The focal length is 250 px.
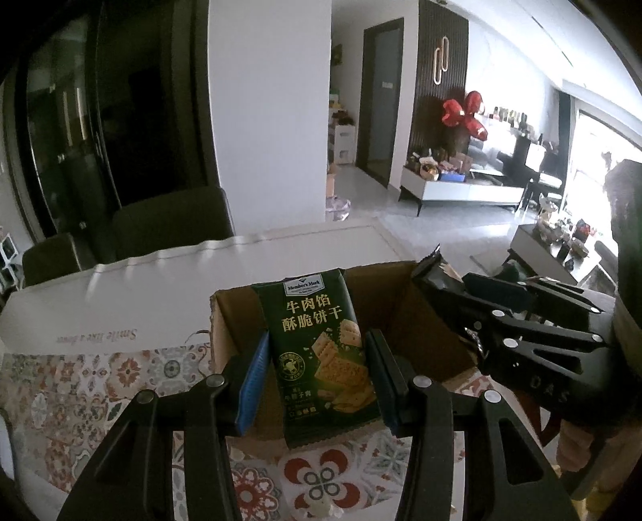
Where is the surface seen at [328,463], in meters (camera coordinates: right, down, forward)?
(0.012, 0.228, 0.229)

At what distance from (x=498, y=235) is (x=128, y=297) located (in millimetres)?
2904

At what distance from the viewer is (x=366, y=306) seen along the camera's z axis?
0.301 meters

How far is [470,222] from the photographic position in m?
2.248

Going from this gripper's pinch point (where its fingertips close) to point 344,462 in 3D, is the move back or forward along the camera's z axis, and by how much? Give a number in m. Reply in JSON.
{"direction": "forward", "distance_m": 0.100}

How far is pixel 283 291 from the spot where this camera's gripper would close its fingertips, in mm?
31

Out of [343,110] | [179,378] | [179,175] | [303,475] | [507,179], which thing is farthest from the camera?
[343,110]

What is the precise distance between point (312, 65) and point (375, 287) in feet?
3.959

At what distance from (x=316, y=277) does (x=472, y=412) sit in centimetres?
9.7

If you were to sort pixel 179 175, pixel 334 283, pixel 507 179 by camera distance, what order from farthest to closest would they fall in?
pixel 507 179 > pixel 179 175 > pixel 334 283

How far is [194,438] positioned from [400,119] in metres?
2.740

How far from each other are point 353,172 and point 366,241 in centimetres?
285.4

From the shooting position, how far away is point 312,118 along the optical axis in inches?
43.11

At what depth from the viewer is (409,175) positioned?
7.029ft

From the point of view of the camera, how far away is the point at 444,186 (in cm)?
201.4

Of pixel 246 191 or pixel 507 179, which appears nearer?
pixel 246 191

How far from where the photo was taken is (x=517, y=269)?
384 millimetres

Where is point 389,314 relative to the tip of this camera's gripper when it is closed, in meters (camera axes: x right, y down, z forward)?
(0.098, 0.022, 0.194)

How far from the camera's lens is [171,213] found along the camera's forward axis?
0.550 metres

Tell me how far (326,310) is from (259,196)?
4.274 ft

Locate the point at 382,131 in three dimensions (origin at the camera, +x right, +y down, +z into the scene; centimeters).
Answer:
(78.7, -172.7, 259.9)

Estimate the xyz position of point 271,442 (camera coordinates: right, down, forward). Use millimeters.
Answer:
(-33, 119, 142)

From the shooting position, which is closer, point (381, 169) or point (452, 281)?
point (452, 281)

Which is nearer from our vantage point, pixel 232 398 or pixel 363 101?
pixel 232 398

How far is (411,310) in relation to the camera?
299 mm

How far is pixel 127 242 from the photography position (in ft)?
1.733

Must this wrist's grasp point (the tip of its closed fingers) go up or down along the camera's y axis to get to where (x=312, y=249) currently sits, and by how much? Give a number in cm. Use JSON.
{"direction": "up", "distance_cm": 8.7}
